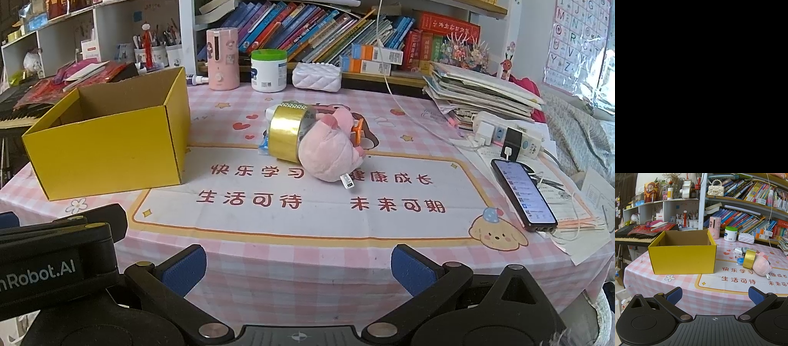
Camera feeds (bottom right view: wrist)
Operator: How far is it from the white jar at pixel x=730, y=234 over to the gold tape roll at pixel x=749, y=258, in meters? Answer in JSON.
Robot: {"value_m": 0.353}
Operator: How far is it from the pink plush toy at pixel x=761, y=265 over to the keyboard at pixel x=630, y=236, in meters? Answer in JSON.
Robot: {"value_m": 1.060}
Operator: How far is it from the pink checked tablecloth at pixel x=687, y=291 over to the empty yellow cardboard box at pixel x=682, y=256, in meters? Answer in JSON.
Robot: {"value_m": 0.123}
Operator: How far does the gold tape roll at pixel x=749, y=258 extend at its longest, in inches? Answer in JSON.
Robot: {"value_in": 3.5}
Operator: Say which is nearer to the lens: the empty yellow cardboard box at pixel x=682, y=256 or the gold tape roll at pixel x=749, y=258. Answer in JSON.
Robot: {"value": "empty yellow cardboard box"}
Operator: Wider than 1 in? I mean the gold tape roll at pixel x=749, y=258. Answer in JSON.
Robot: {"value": true}
